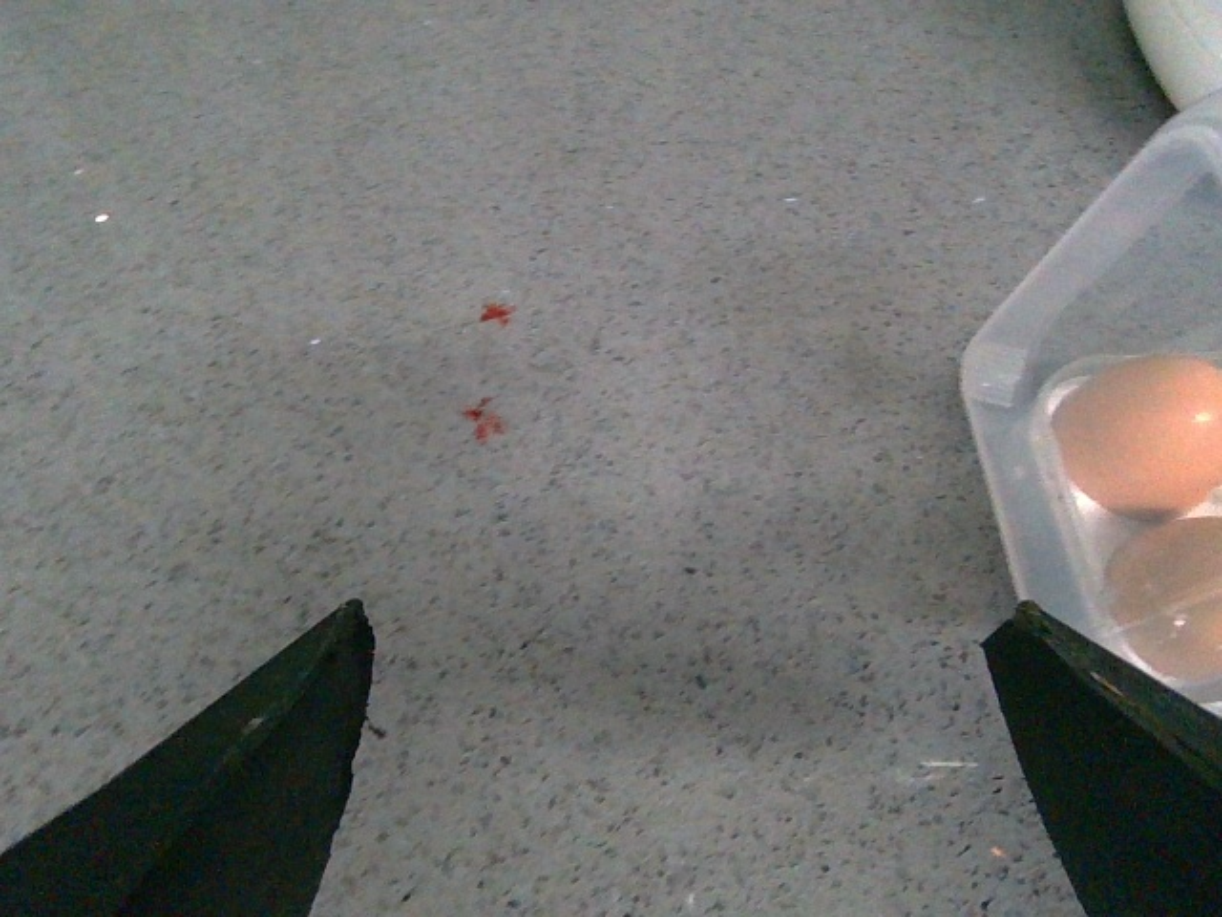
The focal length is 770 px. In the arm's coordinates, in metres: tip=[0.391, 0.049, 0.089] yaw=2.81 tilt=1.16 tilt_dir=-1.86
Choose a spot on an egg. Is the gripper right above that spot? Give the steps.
Egg: pixel (1138, 428)
Going straight down, the gripper lands at: (679, 825)
Offset right in the picture ≈ 0.120 m
Offset up in the picture ≈ 0.081 m
Picture right, in the arm's axes = (cos(yaw), sin(yaw)) = (cos(2.81), sin(2.81)) = (-0.946, 0.326)
Picture up, in the arm's axes = (-sin(yaw), cos(yaw)) = (-0.326, -0.946)
Move = offset right × picture right + offset up × picture up = 0.120 × (-0.946, 0.326) + 0.081 × (-0.326, -0.946) = (-0.140, -0.038) m
Target = tip + move = (0.391, 0.049) + (-0.140, -0.038) = (0.251, 0.011) m
Distance to move = √((-0.140)² + (-0.038)²) = 0.145 m
Lined up (within 0.02 m)? 0.145 ≥ 0.02, so no
